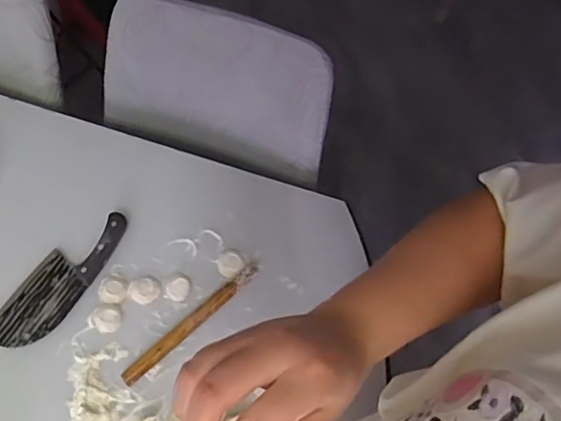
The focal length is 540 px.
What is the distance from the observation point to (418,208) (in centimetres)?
221.8

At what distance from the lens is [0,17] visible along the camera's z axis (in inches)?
36.70

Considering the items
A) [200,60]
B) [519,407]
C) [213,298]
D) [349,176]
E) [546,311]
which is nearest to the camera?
[519,407]

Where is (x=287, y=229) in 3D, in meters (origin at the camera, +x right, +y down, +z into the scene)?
(0.011, 0.029, 0.817)

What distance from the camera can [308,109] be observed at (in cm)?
83.5

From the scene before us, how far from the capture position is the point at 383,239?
215.0cm

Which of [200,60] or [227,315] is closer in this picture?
[227,315]

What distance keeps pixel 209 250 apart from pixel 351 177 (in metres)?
1.417

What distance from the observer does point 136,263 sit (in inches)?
31.33

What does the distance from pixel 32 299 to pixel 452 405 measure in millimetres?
637

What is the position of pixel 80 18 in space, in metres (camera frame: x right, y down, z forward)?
(-0.549, -0.526, 1.443)

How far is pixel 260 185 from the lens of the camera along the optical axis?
0.854 meters

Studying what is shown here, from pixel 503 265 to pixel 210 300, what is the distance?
1.472ft

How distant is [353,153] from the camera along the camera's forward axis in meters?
2.157

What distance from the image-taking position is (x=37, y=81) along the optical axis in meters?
1.011

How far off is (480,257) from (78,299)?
1.883 feet

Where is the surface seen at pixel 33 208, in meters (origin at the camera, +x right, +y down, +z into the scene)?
(-0.403, -0.004, 0.856)

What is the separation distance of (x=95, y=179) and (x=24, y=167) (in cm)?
12.4

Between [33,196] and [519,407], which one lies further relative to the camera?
[33,196]

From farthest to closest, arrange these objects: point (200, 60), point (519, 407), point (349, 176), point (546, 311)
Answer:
point (349, 176) → point (200, 60) → point (546, 311) → point (519, 407)

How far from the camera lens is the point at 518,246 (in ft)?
1.245

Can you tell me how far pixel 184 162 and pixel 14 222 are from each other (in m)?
0.293
